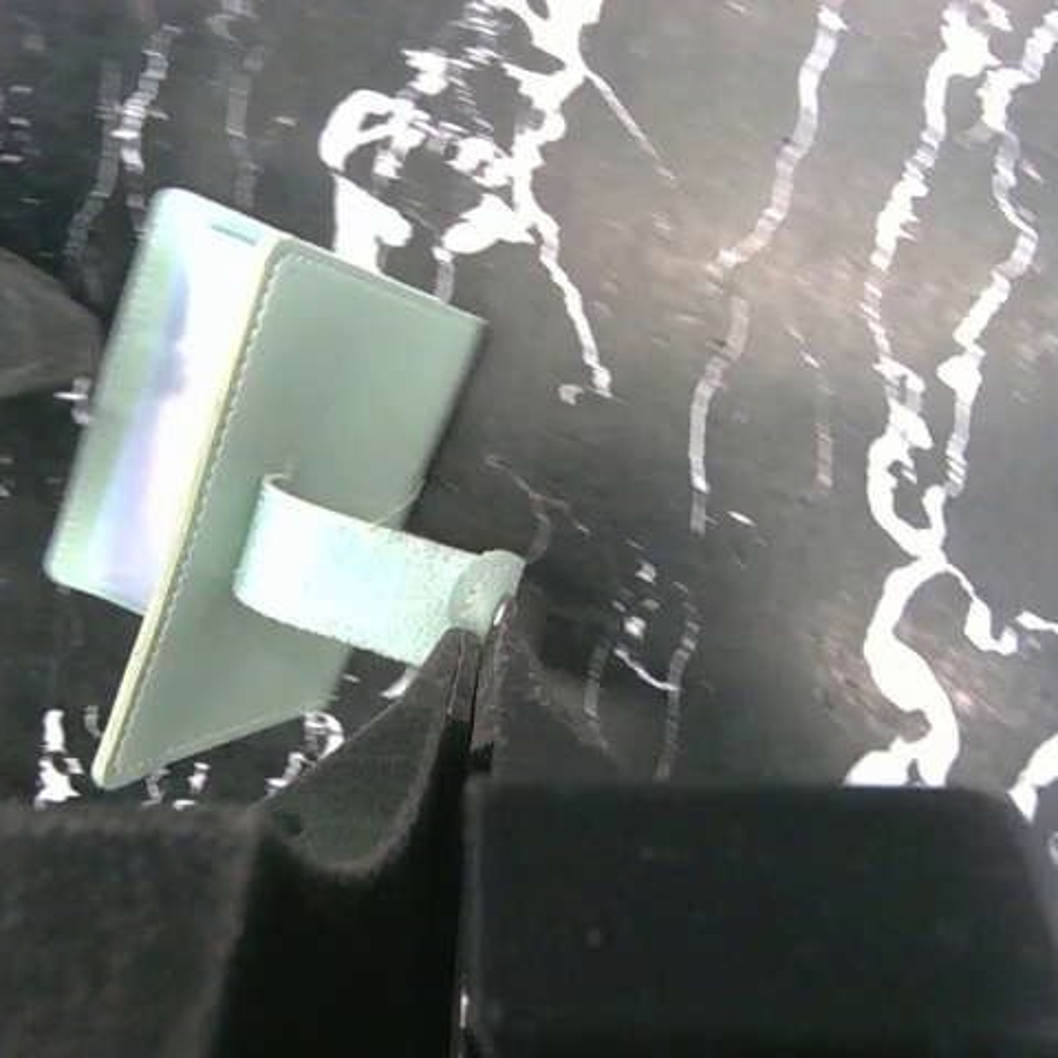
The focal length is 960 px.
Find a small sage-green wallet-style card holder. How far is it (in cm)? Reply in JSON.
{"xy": [285, 364], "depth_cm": 15.6}
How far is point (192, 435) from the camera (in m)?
0.231
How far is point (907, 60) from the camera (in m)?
0.206
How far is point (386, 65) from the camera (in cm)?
22.2
